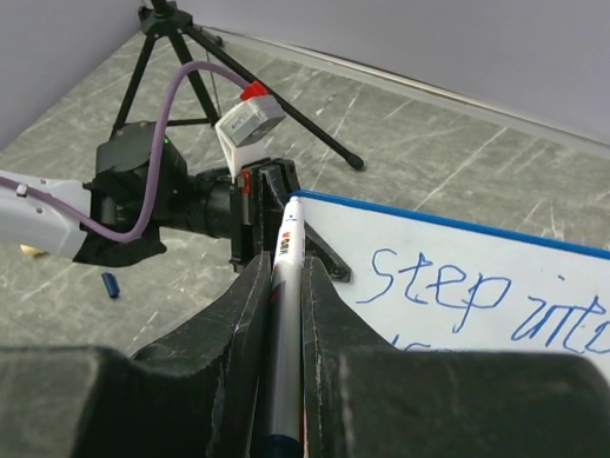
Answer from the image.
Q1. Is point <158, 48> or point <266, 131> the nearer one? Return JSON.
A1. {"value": "point <266, 131>"}

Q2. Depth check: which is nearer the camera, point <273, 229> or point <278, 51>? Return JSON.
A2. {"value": "point <273, 229>"}

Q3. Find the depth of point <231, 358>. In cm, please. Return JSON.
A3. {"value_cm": 7.4}

